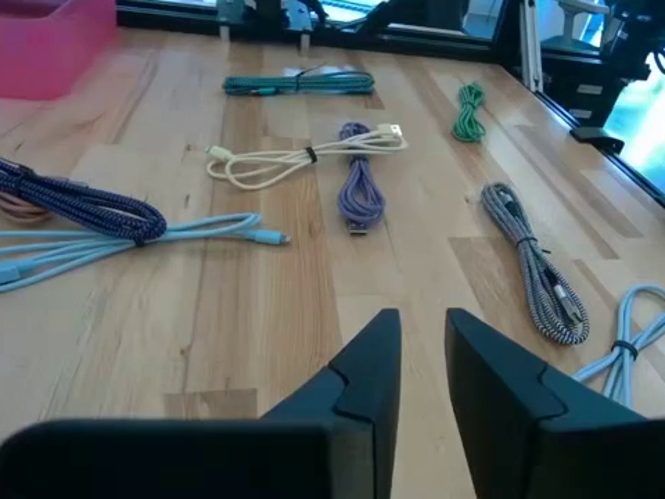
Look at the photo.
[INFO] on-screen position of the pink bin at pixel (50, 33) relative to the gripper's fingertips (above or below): above
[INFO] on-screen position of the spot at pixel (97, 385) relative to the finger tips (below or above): below
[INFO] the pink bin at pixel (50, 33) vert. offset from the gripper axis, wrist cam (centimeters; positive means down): -10.2
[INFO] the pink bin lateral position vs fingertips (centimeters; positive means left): 29.1
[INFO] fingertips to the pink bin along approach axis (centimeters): 31.6
